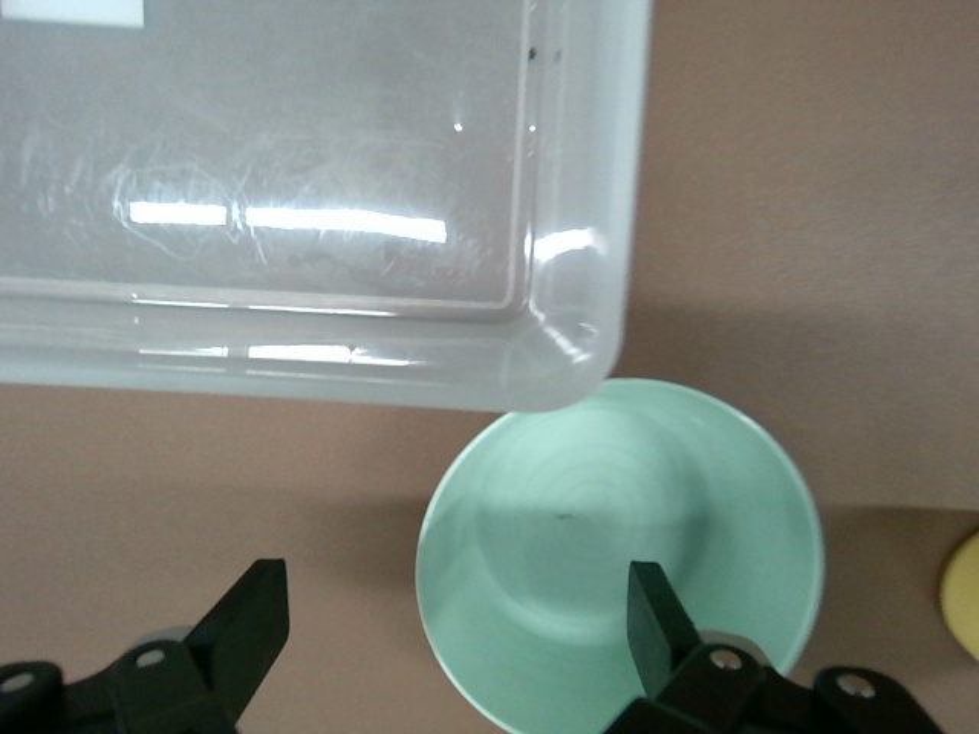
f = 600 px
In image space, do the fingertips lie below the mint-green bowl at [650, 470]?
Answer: Yes.
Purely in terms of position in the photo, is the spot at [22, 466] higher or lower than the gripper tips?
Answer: Higher.
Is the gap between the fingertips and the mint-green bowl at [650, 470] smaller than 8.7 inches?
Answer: Yes.
